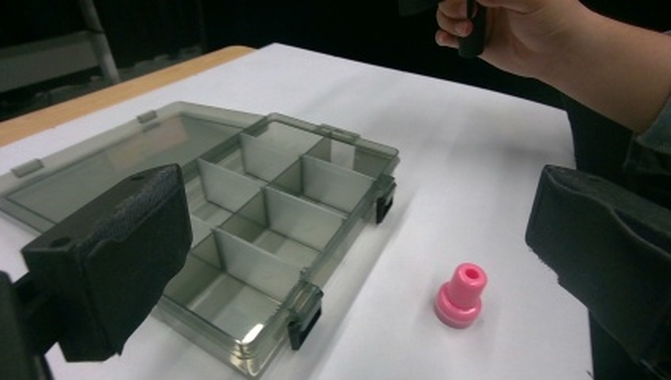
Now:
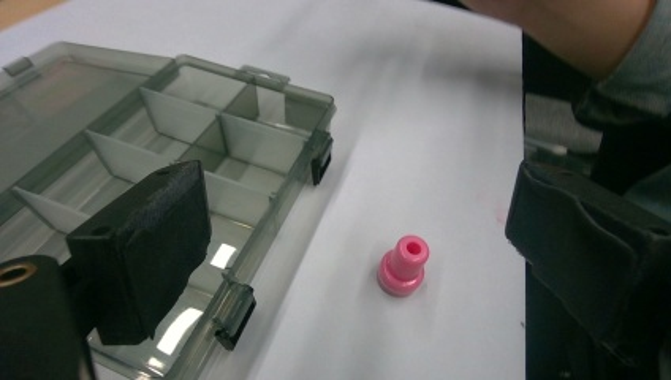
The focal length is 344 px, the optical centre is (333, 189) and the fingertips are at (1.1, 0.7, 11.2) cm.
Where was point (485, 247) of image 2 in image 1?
[543, 295]
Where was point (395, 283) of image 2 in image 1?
[453, 311]
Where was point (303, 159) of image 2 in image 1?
[369, 196]
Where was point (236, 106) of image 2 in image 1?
[313, 154]
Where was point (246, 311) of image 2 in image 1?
[314, 313]
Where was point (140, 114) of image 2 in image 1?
[235, 155]
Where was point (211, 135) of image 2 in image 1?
[290, 174]
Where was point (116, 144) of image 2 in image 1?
[219, 171]
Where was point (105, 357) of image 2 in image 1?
[202, 321]
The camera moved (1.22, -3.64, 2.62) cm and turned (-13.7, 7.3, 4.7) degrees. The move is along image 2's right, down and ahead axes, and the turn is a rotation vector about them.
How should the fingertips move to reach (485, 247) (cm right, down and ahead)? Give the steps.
In image 1: (543, 295)
Lens distortion: small
Corrected for the turn = (543, 295) rotated by (13.7, -7.3, -4.7) degrees = (485, 192)
Disparity in y = 192 - 247 = -55 px
Pixels from centre = 192 - 189 = 3 px
Depth = (focal length * move down - pixels from centre * move ahead) / disparity = (344 * (-3.64) - 3 * 2.62) / (-55) = (-1252.16 - 7.86) / (-55) = -1260.02 / (-55) = 22.9 cm
Right of the camera = (x - centre x) * depth / focal length = (485 - 333) * 22.9 / 344 = 10.1 cm
Down from the camera = (y - centre y) * depth / focal length = (247 - 189) * 22.9 / 344 = 3.9 cm
From the fingertips = (right, down, depth) - fingertips = (10.1, 3.9, 22.9) - (1.1, 0.7, 11.2) = (9.0, 3.2, 11.7) cm
Between the fingers? no
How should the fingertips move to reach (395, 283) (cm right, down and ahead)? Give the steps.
In image 1: (453, 311)
Lens distortion: small
Corrected for the turn = (453, 311) rotated by (13.7, -7.3, -4.7) degrees = (406, 214)
Disparity in y = 214 - 283 = -69 px
Pixels from centre = 214 - 189 = 25 px
Depth = (focal length * move down - pixels from centre * move ahead) / disparity = (344 * (-3.64) - 25 * 2.62) / (-69) = (-1252.16 - 65.5) / (-69) = -1317.66 / (-69) = 19.1 cm
Right of the camera = (x - centre x) * depth / focal length = (395 - 333) * 19.1 / 344 = 3.4 cm
Down from the camera = (y - centre y) * depth / focal length = (283 - 189) * 19.1 / 344 = 5.2 cm
From the fingertips = (right, down, depth) - fingertips = (3.4, 5.2, 19.1) - (1.1, 0.7, 11.2) = (2.3, 4.5, 7.9) cm
Between the fingers? no
